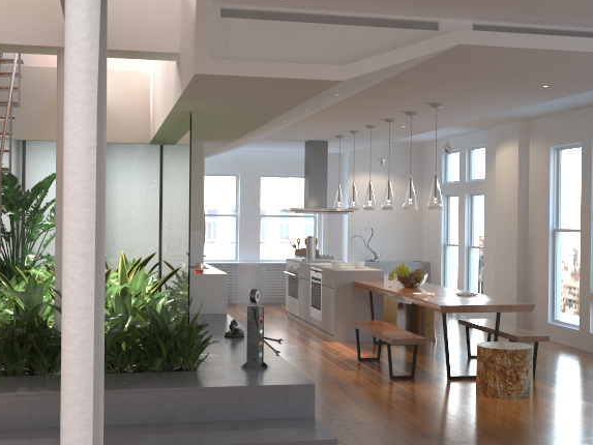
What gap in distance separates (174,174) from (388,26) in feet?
11.7

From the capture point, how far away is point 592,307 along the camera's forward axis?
33.0 ft

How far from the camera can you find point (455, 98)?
26.8ft

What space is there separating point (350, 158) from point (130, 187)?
539 cm

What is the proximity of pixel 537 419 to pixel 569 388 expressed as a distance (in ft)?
4.47

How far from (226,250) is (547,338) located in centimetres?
789

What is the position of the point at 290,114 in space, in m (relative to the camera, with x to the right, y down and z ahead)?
(-0.05, -0.92, 7.80)

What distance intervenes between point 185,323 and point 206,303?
10.1 ft

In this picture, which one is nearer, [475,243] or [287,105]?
[287,105]

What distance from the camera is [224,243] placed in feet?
50.6

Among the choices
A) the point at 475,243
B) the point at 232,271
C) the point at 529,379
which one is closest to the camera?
the point at 529,379

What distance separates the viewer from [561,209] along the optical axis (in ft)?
36.0

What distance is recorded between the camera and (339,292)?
1069 cm

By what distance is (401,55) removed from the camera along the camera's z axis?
553cm

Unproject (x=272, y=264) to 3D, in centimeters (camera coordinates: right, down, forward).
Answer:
(-40, 71, 1548)

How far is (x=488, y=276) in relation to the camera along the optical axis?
12.7 metres

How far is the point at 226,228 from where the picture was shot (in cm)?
1542

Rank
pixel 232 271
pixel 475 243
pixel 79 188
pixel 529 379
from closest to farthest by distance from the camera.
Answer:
pixel 79 188, pixel 529 379, pixel 475 243, pixel 232 271

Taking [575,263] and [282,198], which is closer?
[575,263]

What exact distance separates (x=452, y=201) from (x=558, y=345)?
4285mm

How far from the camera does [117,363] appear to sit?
6281mm

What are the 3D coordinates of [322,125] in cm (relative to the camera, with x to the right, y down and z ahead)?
(31, -114, 1079)

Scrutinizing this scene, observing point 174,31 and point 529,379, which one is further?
point 529,379
